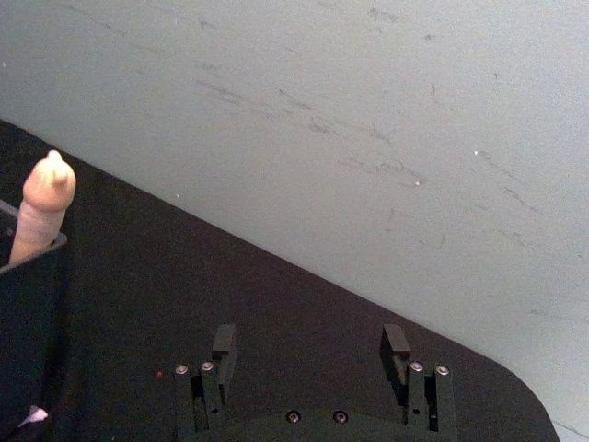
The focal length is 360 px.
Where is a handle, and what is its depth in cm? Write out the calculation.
Position in the image: (45, 208)
Edge pixels: (34, 256), (57, 151)
Size in the image = √((57 − 34)² + (256 − 151)²) = 107 px
Real size ≈ 4.6 cm
Distance = focal length × real size / size in the image = 360 × 4.6 / 107 = 15.5 cm
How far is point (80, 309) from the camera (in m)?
0.291
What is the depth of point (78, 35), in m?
0.432
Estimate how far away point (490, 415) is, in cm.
34.7
